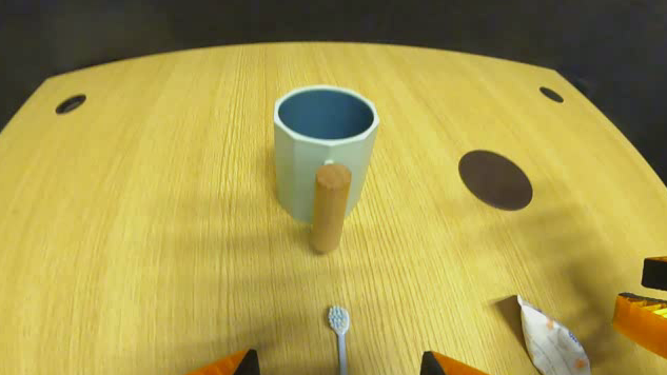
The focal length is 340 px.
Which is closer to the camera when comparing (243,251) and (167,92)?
(243,251)

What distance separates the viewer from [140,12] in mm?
415

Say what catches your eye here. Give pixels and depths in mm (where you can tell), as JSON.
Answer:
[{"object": "plain wooden handle", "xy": [332, 205]}, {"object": "table", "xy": [91, 250], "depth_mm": 230}]

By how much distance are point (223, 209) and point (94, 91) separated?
14.85 inches

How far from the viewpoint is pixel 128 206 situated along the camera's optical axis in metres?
0.265

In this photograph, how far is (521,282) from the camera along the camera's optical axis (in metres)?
0.239

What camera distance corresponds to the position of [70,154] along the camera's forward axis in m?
0.312

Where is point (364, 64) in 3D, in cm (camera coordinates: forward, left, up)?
(48.4, -4.5, 21.4)

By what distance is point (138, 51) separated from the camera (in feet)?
1.589

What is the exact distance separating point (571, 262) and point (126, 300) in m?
0.388

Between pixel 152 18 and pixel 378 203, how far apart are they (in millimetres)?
500

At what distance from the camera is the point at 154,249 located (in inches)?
9.41

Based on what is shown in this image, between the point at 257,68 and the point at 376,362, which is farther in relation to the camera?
the point at 257,68

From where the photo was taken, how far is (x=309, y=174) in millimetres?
223

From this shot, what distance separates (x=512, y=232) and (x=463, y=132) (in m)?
0.159

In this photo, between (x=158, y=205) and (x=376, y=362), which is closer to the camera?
(x=376, y=362)

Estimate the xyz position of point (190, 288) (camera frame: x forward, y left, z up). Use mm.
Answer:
(220, 105, -81)

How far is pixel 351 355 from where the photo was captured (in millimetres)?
194
